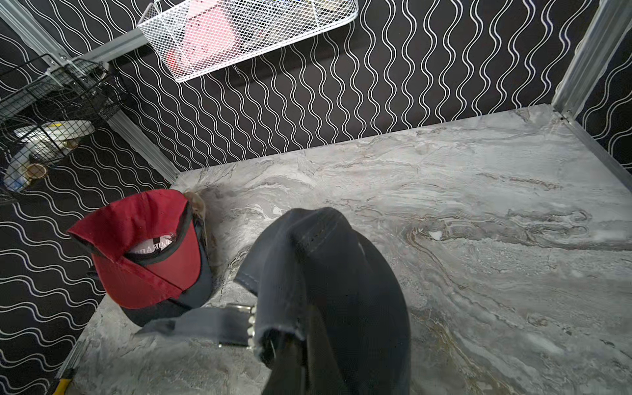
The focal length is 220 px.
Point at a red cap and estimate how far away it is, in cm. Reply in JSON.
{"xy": [143, 217], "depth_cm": 48.4}
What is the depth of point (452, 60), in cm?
51.2
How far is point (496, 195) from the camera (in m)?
0.432
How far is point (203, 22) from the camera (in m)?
0.413
